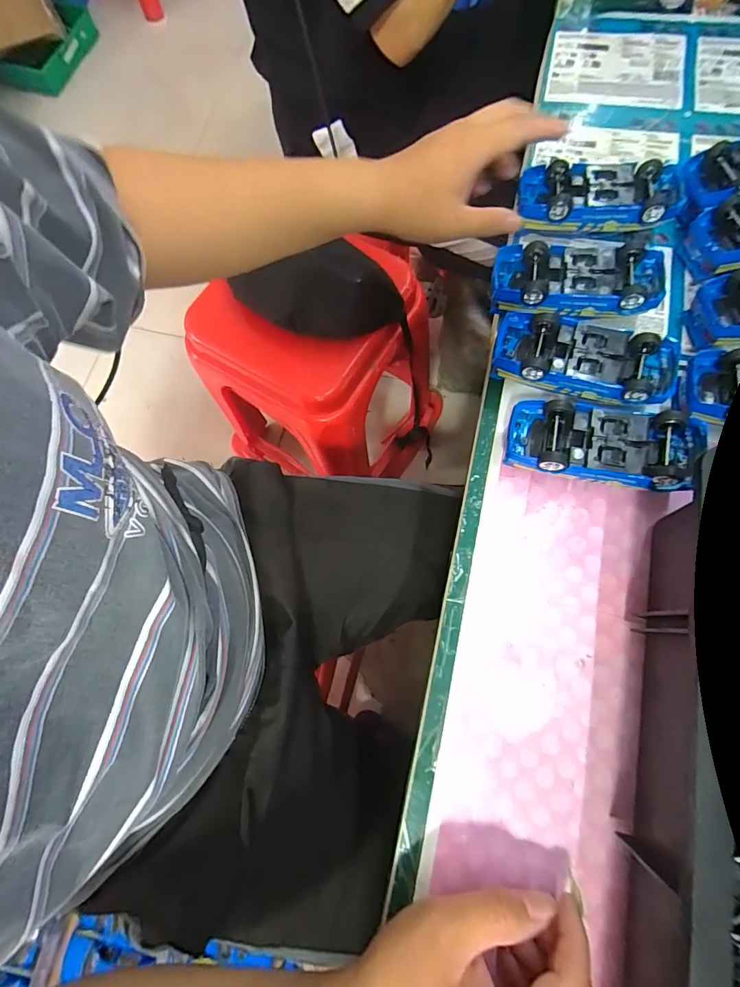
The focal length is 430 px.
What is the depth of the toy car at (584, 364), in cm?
34.4
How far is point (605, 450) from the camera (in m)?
0.300
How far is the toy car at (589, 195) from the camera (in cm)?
39.1
